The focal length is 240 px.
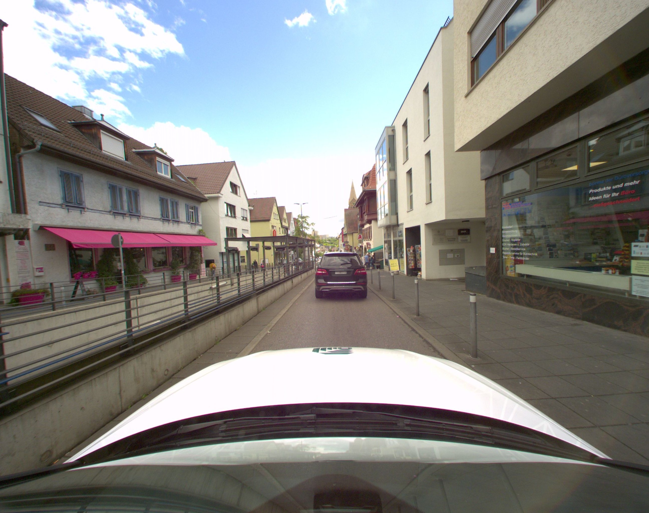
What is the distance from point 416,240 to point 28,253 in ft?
61.8

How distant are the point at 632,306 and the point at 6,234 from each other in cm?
1772

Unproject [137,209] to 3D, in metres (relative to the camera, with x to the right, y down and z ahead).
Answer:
(-12.02, -2.84, 15.20)

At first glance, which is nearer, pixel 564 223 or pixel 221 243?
pixel 564 223

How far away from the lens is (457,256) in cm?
1256

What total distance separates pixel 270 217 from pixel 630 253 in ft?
148

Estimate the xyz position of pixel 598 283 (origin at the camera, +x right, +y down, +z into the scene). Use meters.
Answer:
(4.88, 0.51, 4.41)

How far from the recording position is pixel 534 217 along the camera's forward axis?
6692mm

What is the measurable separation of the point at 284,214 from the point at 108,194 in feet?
153

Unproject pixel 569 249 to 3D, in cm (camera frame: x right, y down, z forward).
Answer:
(639, -15, 645)

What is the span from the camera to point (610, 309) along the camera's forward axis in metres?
4.12

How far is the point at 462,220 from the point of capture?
11.3 meters

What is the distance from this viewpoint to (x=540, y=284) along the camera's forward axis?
18.0ft

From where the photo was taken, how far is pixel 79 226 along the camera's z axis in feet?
38.6

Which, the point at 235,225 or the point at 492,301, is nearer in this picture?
the point at 492,301

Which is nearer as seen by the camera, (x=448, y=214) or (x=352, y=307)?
(x=352, y=307)

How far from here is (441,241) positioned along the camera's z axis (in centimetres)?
1254

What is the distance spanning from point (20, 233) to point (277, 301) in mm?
10919

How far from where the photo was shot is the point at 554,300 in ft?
16.8

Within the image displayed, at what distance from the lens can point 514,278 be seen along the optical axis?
628 cm

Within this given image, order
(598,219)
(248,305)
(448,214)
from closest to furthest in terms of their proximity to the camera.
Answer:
1. (248,305)
2. (598,219)
3. (448,214)

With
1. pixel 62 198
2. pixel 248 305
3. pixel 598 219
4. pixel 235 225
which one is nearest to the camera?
pixel 248 305

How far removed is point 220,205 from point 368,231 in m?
17.5
